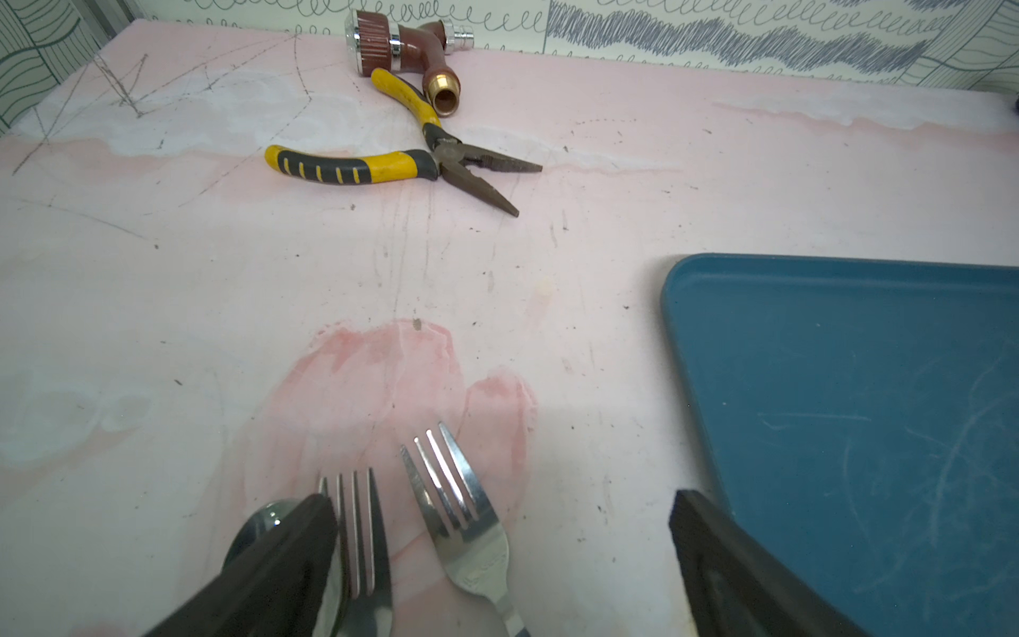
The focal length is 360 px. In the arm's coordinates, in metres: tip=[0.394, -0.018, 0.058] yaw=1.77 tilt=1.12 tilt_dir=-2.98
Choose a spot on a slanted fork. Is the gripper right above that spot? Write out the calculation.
Slanted fork: pixel (457, 511)
Going straight down, the gripper lands at: (497, 535)
Gap right in the picture ~ -0.014 m
Gap up in the picture ~ 0.007 m
Picture right, in the arm's axes = (cos(yaw), sin(yaw)) = (cos(1.77), sin(1.77)) = (-0.198, 0.980)
Picture up, in the arm's axes = (-sin(yaw), cos(yaw)) = (-0.980, -0.198)
Move = gap right * picture right + gap up * picture up = -0.014 * (-0.198, 0.980) + 0.007 * (-0.980, -0.198) = (-0.004, -0.015) m
Goal = tip + move = (0.394, -0.018) + (-0.004, -0.015) = (0.390, -0.033) m
Length of the move = sqrt((-0.004)**2 + (-0.015)**2) = 0.016 m
Lined up (within 0.02 m)? 0.016 < 0.02, so yes
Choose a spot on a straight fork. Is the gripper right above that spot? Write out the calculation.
Straight fork: pixel (356, 530)
Going straight down, the gripper lands at: (497, 535)
Gap right in the picture ~ -0.049 m
Gap up in the picture ~ 0.001 m
Picture right, in the arm's axes = (cos(yaw), sin(yaw)) = (cos(1.77), sin(1.77)) = (-0.198, 0.980)
Picture up, in the arm's axes = (-sin(yaw), cos(yaw)) = (-0.980, -0.198)
Move = gap right * picture right + gap up * picture up = -0.049 * (-0.198, 0.980) + 0.001 * (-0.980, -0.198) = (0.009, -0.048) m
Goal = tip + move = (0.394, -0.018) + (0.009, -0.048) = (0.403, -0.066) m
Length of the move = sqrt(0.009**2 + (-0.048)**2) = 0.049 m
Lined up (within 0.02 m)? 0.049 >= 0.02, so no
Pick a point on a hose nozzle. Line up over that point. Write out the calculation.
Hose nozzle: pixel (408, 45)
Going straight down, the gripper lands at: (497, 535)
Gap right in the picture ~ -0.071 m
Gap up in the picture ~ 0.294 m
Picture right, in the arm's axes = (cos(yaw), sin(yaw)) = (cos(1.77), sin(1.77)) = (-0.198, 0.980)
Picture up, in the arm's axes = (-sin(yaw), cos(yaw)) = (-0.980, -0.198)
Move = gap right * picture right + gap up * picture up = -0.071 * (-0.198, 0.980) + 0.294 * (-0.980, -0.198) = (-0.274, -0.128) m
Goal = tip + move = (0.394, -0.018) + (-0.274, -0.128) = (0.120, -0.146) m
Length of the move = sqrt((-0.274)**2 + (-0.128)**2) = 0.302 m
Lined up before the move (within 0.02 m)? 0.302 >= 0.02, so no
